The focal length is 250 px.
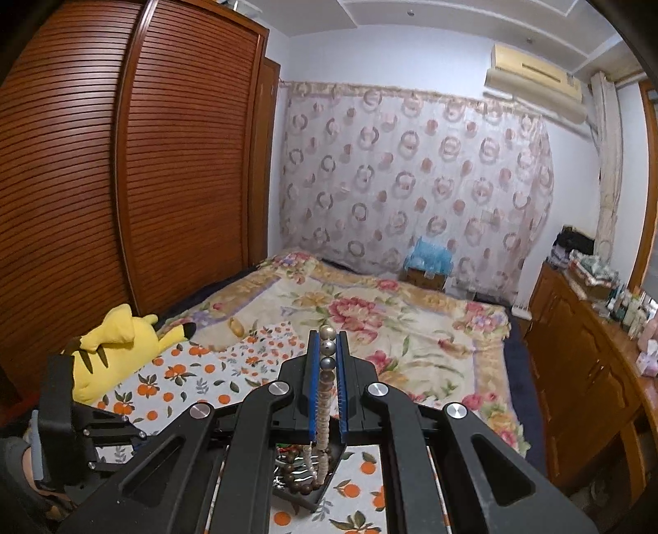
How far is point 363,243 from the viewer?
2.123m

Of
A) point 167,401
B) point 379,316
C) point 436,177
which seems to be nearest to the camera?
point 167,401

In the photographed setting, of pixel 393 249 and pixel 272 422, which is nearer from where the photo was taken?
pixel 272 422

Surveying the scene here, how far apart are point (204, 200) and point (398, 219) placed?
145.7cm

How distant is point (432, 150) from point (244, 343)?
70.52 inches

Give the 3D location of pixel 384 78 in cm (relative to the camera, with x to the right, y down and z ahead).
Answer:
(45.4, -159.1, 152.7)

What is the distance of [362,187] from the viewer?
194.6cm

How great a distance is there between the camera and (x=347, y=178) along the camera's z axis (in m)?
1.966

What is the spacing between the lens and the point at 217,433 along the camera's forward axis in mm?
60

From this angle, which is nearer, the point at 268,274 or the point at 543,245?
the point at 268,274

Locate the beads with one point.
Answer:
[325, 394]

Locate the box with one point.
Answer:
[325, 484]

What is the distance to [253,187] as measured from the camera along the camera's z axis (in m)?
1.293

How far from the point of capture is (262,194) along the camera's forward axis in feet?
6.875

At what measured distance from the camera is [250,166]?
120.4 cm

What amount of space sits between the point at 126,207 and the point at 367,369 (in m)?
0.956

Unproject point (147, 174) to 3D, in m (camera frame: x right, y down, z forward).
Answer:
(-0.656, -0.375, 0.699)

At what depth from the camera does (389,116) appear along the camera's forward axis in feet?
5.388

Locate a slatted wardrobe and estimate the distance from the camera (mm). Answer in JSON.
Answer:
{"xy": [123, 164], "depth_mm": 585}

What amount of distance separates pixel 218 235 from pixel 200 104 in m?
0.644
